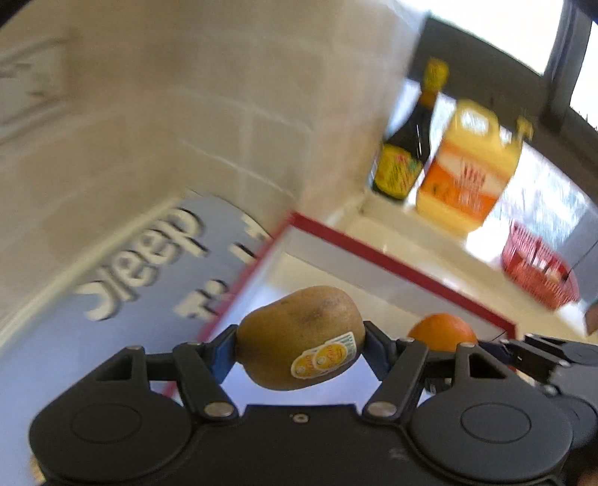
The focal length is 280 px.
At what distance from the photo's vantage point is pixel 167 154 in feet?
1.07

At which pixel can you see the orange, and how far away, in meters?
(443,332), 0.177 meters

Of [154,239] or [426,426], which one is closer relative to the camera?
[426,426]

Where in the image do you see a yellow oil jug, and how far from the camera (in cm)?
[471,168], 38.4 cm

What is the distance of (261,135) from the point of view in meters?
0.27

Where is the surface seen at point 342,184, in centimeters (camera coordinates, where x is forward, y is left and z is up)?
(39.4, -6.2, 11.3)

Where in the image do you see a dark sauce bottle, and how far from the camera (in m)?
[406, 150], 0.422 m

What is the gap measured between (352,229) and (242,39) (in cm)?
35.6

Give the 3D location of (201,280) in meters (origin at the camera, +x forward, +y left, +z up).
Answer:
(0.299, 0.111, -0.021)

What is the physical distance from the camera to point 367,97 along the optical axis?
0.962ft

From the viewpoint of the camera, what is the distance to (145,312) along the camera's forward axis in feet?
0.85

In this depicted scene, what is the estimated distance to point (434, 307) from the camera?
301 mm

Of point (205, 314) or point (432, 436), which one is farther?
point (205, 314)

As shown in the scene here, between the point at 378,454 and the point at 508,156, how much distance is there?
1.652 feet

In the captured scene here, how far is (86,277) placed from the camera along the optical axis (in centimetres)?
25.3

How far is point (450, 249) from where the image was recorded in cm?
46.7

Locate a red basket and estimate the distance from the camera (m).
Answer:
[538, 271], 0.367 m

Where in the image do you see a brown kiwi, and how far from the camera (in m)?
[299,333], 0.115 m

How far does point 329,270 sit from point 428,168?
28.0cm

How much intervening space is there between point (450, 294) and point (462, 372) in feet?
0.79

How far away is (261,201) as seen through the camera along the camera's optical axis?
0.32m
